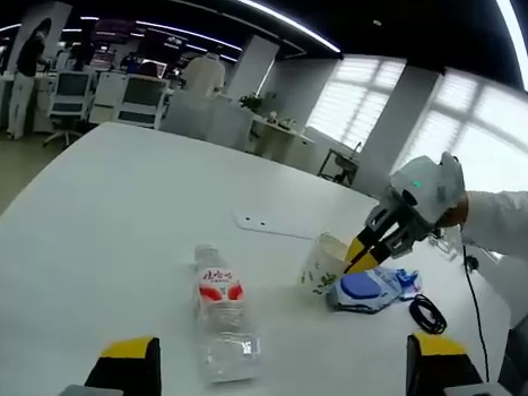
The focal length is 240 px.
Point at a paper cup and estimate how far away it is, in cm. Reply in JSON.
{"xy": [326, 265], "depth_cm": 32.3}
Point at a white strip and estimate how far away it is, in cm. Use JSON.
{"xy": [334, 48], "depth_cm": 349.3}
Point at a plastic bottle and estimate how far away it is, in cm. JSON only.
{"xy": [227, 338], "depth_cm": 19.9}
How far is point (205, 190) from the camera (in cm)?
52.5
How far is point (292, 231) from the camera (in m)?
0.55
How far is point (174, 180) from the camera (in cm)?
50.4
